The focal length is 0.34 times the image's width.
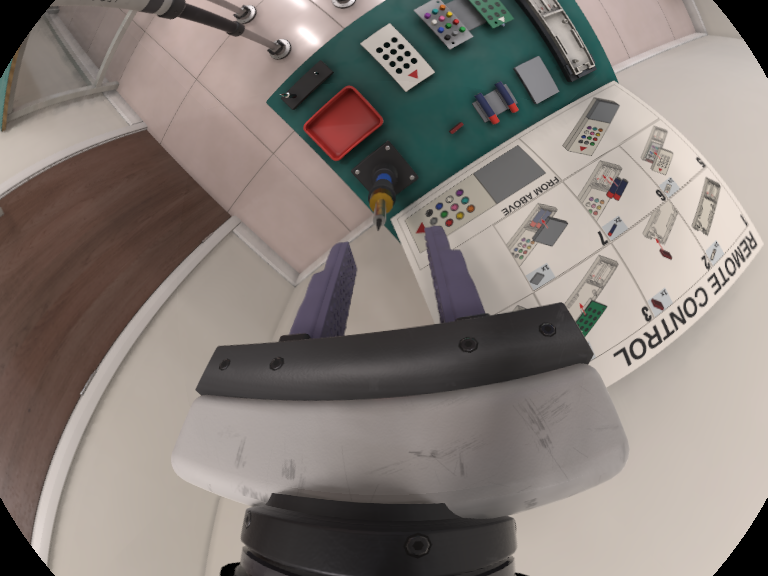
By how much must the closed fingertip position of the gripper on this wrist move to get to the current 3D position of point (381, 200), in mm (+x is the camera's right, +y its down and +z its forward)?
(-5, -52, 66)

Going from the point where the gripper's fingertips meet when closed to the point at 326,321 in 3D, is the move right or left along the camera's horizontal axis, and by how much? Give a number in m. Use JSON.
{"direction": "left", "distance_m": 0.025}

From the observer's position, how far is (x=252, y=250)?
120.3cm

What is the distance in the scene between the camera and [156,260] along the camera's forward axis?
0.730m

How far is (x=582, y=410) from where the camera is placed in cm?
3.7

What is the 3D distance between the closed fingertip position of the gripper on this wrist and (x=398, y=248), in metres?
0.647

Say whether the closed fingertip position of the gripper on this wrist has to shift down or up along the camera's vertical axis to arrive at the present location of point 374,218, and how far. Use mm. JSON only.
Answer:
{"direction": "up", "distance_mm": 29}

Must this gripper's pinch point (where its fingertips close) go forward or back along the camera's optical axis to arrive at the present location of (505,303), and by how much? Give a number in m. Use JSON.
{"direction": "forward", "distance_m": 0.094}

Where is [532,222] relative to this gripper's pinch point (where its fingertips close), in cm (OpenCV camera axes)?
(15.5, -4.7, 9.4)

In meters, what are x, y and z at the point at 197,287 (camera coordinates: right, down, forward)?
(-0.728, -0.002, 0.851)

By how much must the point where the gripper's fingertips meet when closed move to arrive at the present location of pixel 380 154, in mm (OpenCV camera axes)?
(-7, -144, 150)

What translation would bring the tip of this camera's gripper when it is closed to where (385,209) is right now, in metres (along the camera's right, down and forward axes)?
(-0.002, -0.041, 0.056)

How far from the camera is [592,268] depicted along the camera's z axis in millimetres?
199

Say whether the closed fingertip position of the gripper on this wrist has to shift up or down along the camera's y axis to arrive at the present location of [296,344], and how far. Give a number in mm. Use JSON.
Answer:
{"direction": "down", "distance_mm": 39}

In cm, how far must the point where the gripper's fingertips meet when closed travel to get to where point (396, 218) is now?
21.5

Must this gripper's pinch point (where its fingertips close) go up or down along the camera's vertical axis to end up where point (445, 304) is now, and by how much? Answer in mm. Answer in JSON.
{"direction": "down", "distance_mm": 28}

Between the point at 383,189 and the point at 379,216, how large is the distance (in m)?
0.051

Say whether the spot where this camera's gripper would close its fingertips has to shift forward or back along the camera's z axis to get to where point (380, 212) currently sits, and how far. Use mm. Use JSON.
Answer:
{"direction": "forward", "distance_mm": 44}
